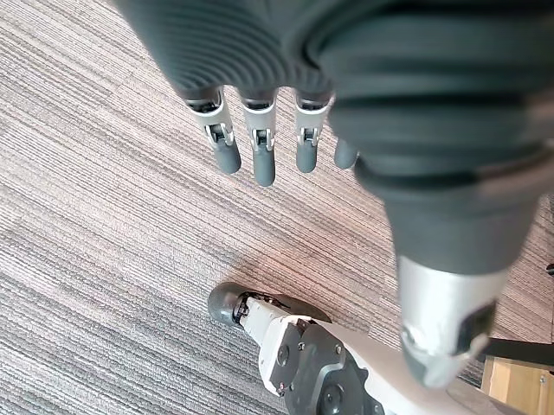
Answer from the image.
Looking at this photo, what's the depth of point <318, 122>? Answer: 13.7 cm
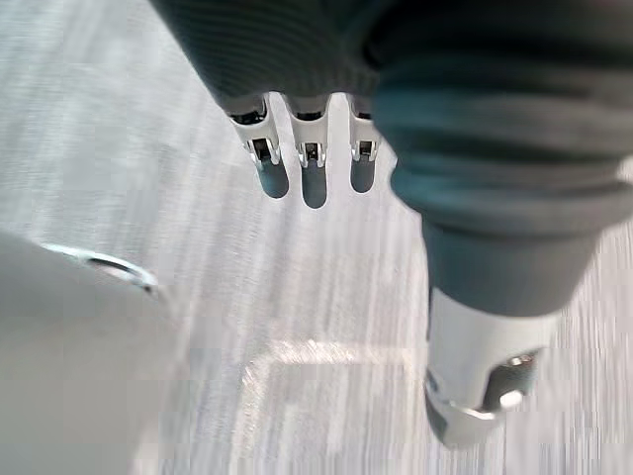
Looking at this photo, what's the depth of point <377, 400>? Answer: 64.4 cm
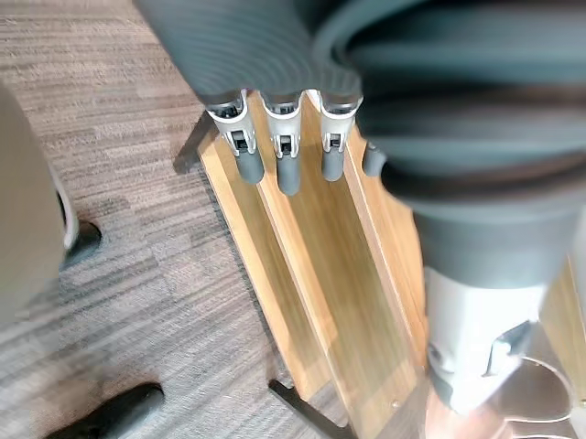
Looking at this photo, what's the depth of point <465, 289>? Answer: 6.1 cm
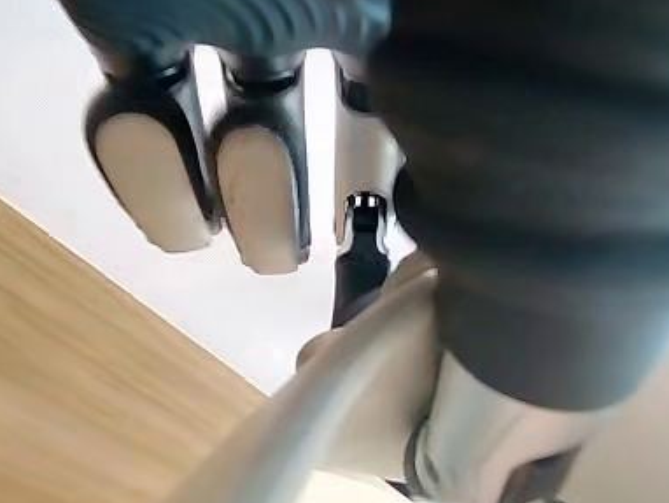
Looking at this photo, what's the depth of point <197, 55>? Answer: 11.5 cm
